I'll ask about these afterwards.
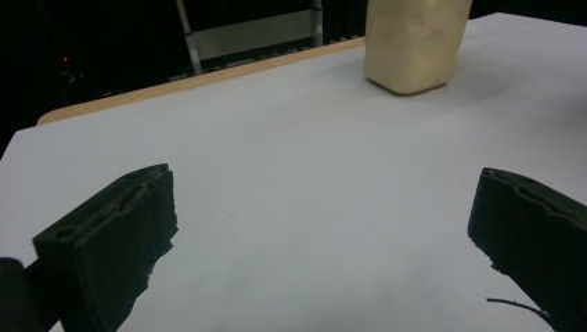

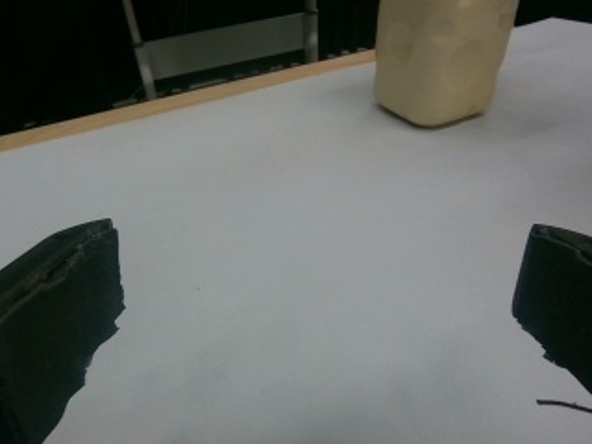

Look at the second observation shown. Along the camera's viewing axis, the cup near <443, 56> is 30 cm out.
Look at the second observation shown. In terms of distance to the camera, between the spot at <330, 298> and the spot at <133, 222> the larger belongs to the spot at <133, 222>.
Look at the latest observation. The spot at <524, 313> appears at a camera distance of 9 cm.
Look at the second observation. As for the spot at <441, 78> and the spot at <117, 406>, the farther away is the spot at <441, 78>.
